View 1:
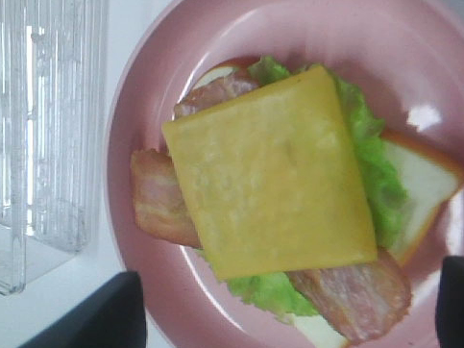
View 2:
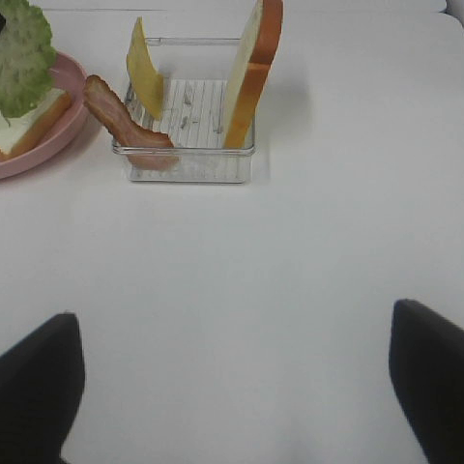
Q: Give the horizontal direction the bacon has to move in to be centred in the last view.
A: Right
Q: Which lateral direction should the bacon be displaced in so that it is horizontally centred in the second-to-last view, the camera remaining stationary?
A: Left
